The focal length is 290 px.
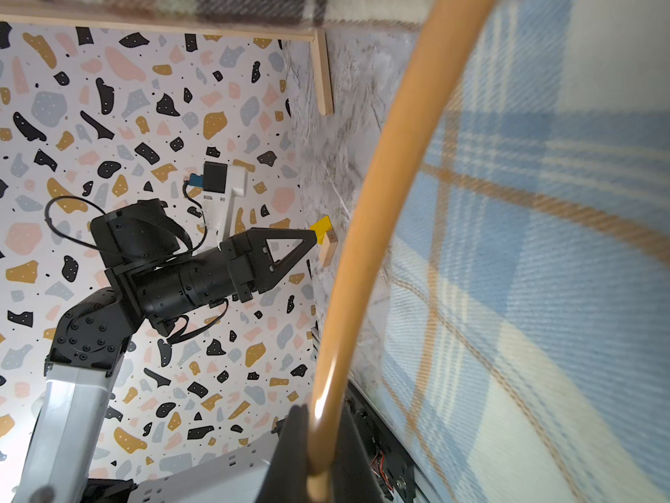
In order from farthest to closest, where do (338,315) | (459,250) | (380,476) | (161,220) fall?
(380,476), (161,220), (459,250), (338,315)

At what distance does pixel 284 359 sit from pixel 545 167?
0.70 m

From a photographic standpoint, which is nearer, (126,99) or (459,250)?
(459,250)

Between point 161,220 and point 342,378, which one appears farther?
point 161,220

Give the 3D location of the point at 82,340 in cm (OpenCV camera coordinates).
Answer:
(-25.1, 8.3, 28.0)

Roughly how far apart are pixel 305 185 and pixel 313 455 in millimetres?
575

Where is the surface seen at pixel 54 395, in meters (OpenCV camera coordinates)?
(-0.280, 0.134, 0.280)

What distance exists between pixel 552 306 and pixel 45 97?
791 millimetres

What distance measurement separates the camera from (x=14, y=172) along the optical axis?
51.1cm

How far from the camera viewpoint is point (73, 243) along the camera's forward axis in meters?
0.56

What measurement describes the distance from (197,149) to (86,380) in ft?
1.52

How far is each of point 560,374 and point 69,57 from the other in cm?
80.9

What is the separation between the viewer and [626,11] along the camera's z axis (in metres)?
0.13

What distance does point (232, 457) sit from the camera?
388mm

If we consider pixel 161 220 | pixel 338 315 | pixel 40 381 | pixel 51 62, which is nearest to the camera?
pixel 338 315

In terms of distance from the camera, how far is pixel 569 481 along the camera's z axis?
0.18 m

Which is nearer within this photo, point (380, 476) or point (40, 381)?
point (380, 476)

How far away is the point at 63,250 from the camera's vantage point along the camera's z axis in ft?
1.82

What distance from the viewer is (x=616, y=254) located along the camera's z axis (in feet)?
0.46

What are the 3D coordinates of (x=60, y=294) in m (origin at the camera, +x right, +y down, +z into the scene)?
(-0.551, 0.081, 0.562)

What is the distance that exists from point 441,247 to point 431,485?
0.26m

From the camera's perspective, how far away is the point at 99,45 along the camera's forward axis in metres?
0.53

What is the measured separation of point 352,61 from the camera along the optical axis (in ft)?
1.16
